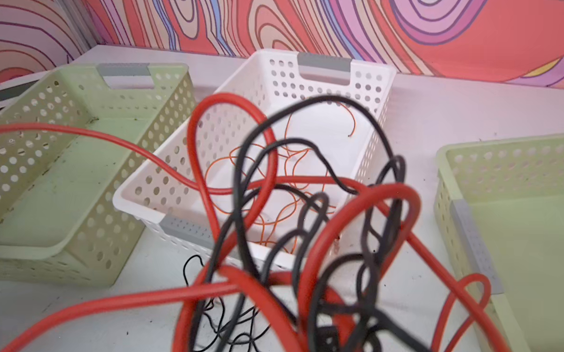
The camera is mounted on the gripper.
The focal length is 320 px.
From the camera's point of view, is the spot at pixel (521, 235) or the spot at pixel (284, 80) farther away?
The spot at pixel (284, 80).
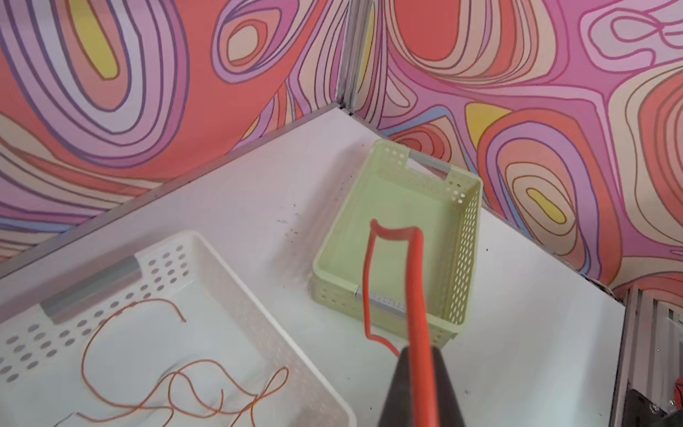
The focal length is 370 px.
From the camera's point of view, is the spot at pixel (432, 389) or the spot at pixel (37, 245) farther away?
The spot at pixel (37, 245).
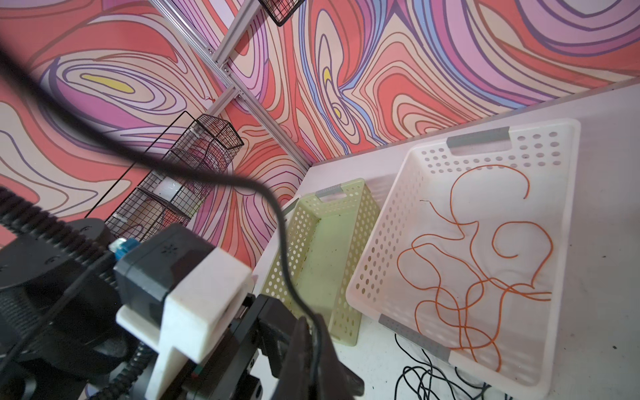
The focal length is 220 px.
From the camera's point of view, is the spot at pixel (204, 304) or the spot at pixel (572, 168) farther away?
The spot at pixel (572, 168).
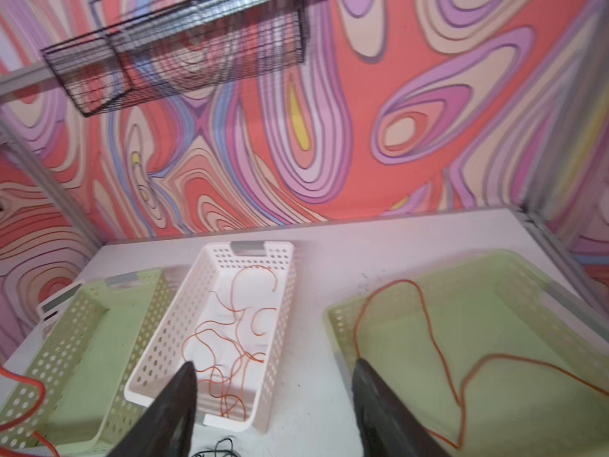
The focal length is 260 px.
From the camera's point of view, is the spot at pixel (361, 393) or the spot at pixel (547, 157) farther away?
The spot at pixel (547, 157).
